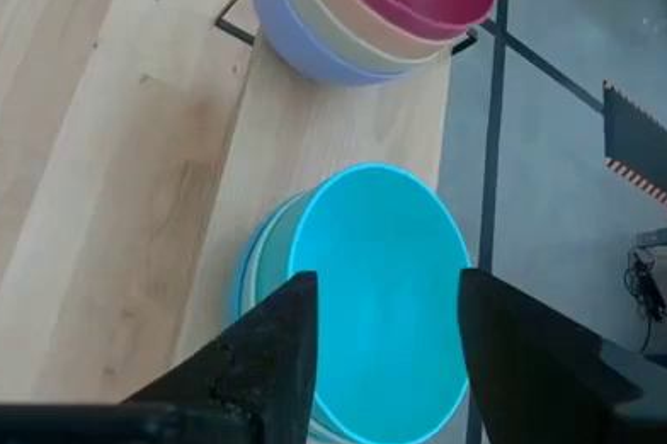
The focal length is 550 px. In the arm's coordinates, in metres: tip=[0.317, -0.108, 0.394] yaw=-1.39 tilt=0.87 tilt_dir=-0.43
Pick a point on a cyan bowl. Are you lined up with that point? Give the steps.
Cyan bowl: pixel (371, 296)
Where the gripper would land if lowered vertically: (54, 356)
Error right in the picture ≈ 0.172 m
Error up in the picture ≈ 0.040 m
Picture right, in the arm's axes = (cos(yaw), sin(yaw)) = (cos(-1.39), sin(-1.39)) = (0.180, -0.984)
Picture up, in the arm's axes = (-sin(yaw), cos(yaw)) = (0.984, 0.180)
Move = error right × picture right + error up × picture up = 0.172 × (0.180, -0.984) + 0.040 × (0.984, 0.180) = (0.070, -0.162) m
New position = tip + move = (0.317, -0.108) + (0.070, -0.162) = (0.387, -0.270) m
Distance to move = √(0.070² + (-0.162)²) = 0.176 m
Lined up (within 0.02 m)? 0.176 ≥ 0.02, so no
